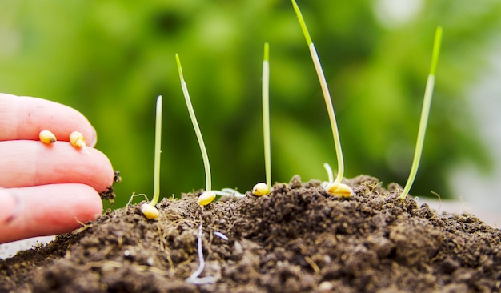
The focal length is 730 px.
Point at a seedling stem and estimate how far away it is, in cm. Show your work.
Location: (424, 114)
Opposite edges: (403, 198), (440, 26)
Apparent span = sqrt((440 - 403)^2 + (198 - 26)^2) = 176 px
True span: about 5.3 cm
Distance from the camera = focal length * true span / apparent span = 730 * 5.3 / 176 = 22.0 cm
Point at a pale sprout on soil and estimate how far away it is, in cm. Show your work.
Location: (208, 190)
Opposite edges: (176, 54), (206, 282)
Apparent span = sqrt((206 - 176)^2 + (282 - 54)^2) = 230 px
True span: about 7.9 cm
Distance from the camera = focal length * true span / apparent span = 730 * 7.9 / 230 = 25.1 cm
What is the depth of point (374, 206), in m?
0.234
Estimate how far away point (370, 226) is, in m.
0.224
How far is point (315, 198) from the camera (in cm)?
23.1
